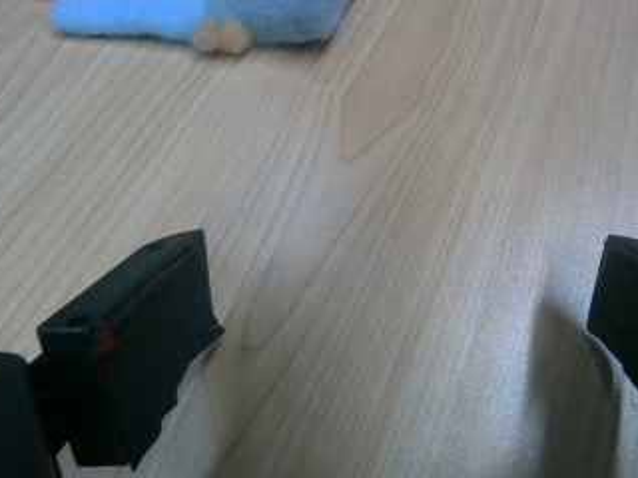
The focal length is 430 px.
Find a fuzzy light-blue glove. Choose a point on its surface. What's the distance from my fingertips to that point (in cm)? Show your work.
Where the fingertips would meet: at (397, 268), depth ≈ 11.4 cm
Fuzzy light-blue glove: at (224, 24), depth ≈ 14.2 cm
Ahead = object depth - fingertip depth = 14.2 - 11.4 = 2.8 cm
Right of the fingertips ≈ -5.5 cm
Down from the fingertips ≈ -7.8 cm
Distance = √(ahead² + right² + down²) = √(2.8² + (-5.5)² + (-7.8)²) = 9.9 cm
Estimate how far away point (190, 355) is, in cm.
8.1
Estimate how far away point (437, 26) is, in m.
0.153
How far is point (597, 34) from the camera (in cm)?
14.9
